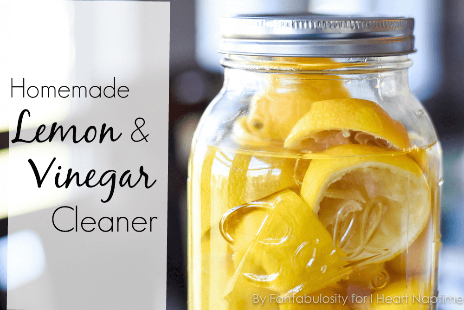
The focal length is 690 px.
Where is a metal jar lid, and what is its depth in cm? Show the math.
Position in the image: (317, 35)
Edges: (222, 34), (413, 35)
Span in pixels = √((413 - 222)² + (35 - 34)²) = 191 px
Physical span ≈ 7.5 cm
Depth = focal length × physical span / span in pixels = 690 × 7.5 / 191 = 27.1 cm
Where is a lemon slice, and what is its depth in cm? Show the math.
Position in the image: (368, 200)
Edges: (309, 164), (419, 233)
Span in pixels = √((419 - 309)² + (233 - 164)²) = 130 px
Physical span ≈ 5.1 cm
Depth = focal length × physical span / span in pixels = 690 × 5.1 / 130 = 27.1 cm
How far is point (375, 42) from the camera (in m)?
0.270
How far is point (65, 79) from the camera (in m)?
0.355
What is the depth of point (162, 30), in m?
0.359
